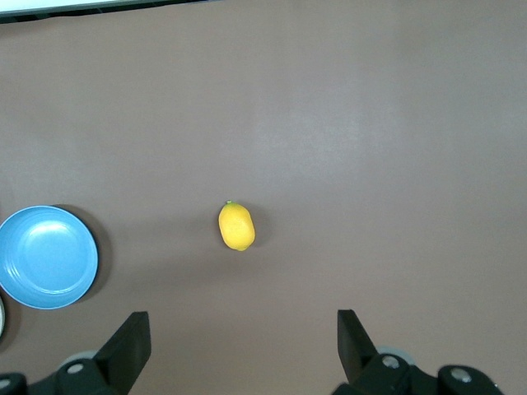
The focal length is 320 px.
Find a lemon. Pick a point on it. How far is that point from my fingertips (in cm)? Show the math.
Where the fingertips would meet: pixel (244, 314), depth ≈ 16.4 cm
Lemon: pixel (236, 227), depth ≈ 55.4 cm
Ahead = object depth - fingertip depth = 55.4 - 16.4 = 39.0 cm
Right of the fingertips ≈ -3.9 cm
Down from the fingertips ≈ -1.0 cm
Total distance = √(ahead² + right² + down²) = √(39.0² + (-3.9)² + (-1.0)²) = 39.2 cm
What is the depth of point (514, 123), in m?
0.592
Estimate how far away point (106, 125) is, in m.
0.597
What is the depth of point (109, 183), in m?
0.605
